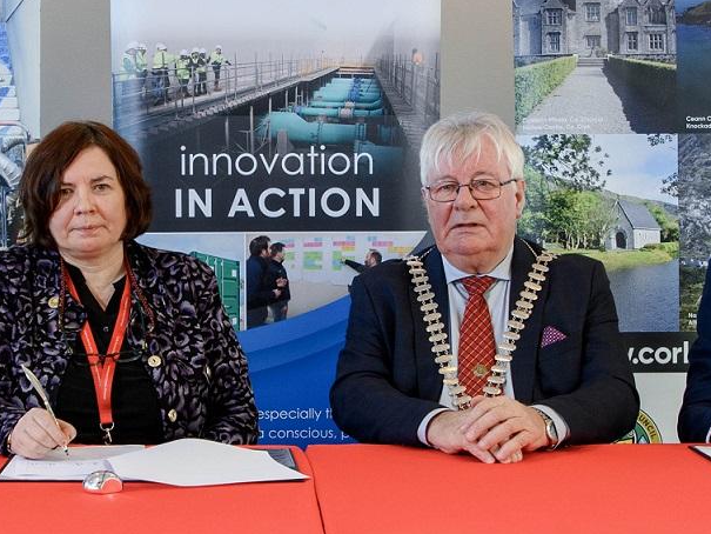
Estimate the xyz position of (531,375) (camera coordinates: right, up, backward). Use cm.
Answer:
(35, -22, -239)

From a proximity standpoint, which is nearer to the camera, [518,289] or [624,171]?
[518,289]

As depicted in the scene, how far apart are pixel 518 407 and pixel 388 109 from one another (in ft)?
5.98

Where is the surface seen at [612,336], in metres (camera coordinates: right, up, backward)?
(0.52, -0.14, -2.42)

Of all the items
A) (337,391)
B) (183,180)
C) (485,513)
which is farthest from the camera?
(183,180)

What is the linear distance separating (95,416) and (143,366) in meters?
0.14

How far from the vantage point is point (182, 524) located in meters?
1.54

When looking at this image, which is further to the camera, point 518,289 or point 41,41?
point 41,41

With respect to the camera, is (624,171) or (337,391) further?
(624,171)

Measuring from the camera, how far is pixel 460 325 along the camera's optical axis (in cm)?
244

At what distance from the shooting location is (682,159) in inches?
151

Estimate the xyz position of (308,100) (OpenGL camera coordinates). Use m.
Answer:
(-0.15, 0.53, -3.70)

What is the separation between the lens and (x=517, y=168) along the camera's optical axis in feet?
7.91

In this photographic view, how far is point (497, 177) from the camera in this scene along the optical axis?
2368 millimetres

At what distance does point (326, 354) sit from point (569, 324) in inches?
57.2

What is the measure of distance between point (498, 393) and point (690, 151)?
176 centimetres

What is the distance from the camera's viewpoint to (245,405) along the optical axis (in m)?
2.52

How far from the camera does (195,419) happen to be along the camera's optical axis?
8.05 ft

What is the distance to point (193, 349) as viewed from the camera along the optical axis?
8.09 feet

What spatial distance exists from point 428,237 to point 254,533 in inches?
89.5

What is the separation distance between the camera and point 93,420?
7.77ft

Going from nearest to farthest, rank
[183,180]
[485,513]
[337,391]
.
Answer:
1. [485,513]
2. [337,391]
3. [183,180]

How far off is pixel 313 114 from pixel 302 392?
2.93 ft
